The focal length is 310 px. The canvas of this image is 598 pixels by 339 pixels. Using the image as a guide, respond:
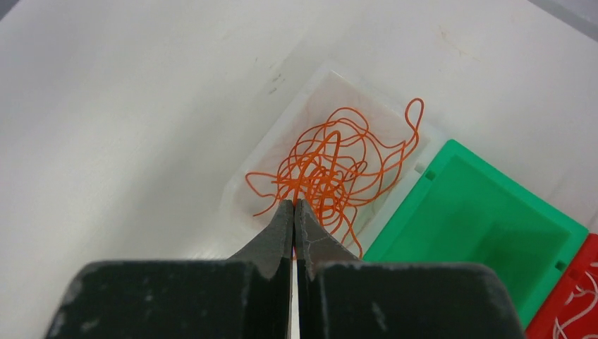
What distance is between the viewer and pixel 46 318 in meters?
0.321

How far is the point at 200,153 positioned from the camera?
33.6 cm

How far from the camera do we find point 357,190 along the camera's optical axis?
312mm

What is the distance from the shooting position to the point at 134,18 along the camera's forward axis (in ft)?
1.205

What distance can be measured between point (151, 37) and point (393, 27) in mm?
282

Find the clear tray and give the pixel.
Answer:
(248, 176)

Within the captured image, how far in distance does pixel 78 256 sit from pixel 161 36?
266 millimetres

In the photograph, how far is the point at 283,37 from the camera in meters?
0.349

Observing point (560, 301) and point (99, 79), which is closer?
point (560, 301)

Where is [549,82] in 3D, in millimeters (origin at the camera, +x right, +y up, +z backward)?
(267, 93, -320)

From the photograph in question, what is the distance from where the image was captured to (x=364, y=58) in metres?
0.339

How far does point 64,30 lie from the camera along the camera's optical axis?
37.1cm

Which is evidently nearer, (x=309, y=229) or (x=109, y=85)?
(x=309, y=229)

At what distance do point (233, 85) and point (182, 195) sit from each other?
0.446 feet

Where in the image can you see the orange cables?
(331, 165)

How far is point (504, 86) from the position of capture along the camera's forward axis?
1.059 feet

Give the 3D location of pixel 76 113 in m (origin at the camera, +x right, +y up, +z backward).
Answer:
(-0.259, 0.067, -0.355)

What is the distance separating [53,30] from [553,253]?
0.564 meters
